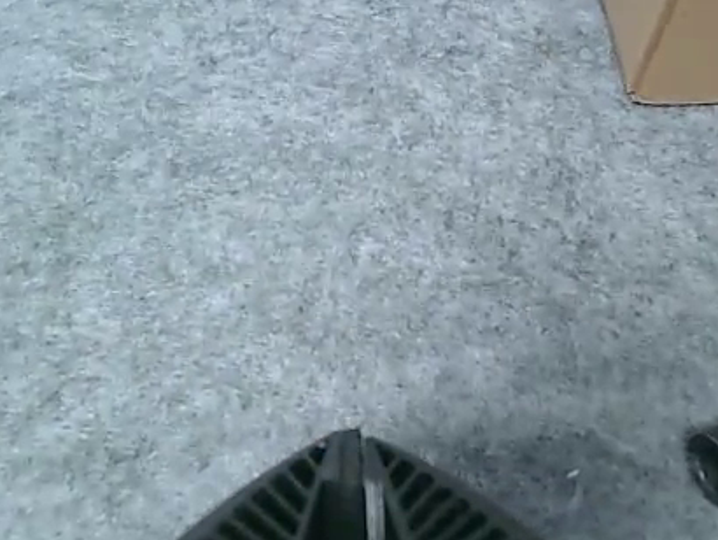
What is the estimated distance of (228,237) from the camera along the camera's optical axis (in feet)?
0.689

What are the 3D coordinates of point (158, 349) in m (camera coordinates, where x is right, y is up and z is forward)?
(-0.048, -0.019, 0.194)

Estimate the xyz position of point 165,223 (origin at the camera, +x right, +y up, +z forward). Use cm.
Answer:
(-5.0, 1.2, 21.2)

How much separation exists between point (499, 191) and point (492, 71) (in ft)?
0.146

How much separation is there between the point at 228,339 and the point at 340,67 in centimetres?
9.3

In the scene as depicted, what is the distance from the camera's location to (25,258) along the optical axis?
0.676ft

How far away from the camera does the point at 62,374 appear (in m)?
0.190

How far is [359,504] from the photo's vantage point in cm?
11.7

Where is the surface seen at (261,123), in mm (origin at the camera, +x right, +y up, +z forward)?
(-27, 41, 229)

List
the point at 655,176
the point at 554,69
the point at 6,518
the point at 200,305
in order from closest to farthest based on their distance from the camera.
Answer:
the point at 6,518, the point at 200,305, the point at 655,176, the point at 554,69

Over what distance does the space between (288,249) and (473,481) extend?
76mm

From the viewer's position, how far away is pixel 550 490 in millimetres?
176

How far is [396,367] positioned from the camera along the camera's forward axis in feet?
0.628

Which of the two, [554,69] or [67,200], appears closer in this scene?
[67,200]

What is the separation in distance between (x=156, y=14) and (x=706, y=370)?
0.188 metres

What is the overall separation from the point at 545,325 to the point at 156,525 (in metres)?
0.103

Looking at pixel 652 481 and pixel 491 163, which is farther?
pixel 491 163

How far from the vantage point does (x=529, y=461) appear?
0.589 ft

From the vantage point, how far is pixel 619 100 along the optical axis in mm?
236

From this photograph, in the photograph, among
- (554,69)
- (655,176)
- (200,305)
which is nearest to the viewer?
(200,305)

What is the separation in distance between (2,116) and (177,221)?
0.061 meters

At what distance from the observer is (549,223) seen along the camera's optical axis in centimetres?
21.3
